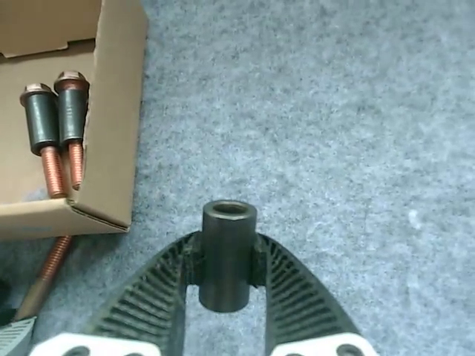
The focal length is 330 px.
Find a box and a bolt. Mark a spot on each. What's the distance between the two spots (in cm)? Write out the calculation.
Box: at (41, 29), depth ≈ 21.8 cm
Bolt: at (37, 99), depth ≈ 20.0 cm
Offset across the image ≈ 5.1 cm
Depth offset = 21.8 - 20.0 = 1.8 cm
Distance = √(offset across the image² + depth offset²) = √(5.1² + 1.8²) = 5.4 cm
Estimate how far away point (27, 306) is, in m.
0.18
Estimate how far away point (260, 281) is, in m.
0.11
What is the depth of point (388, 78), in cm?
18.6
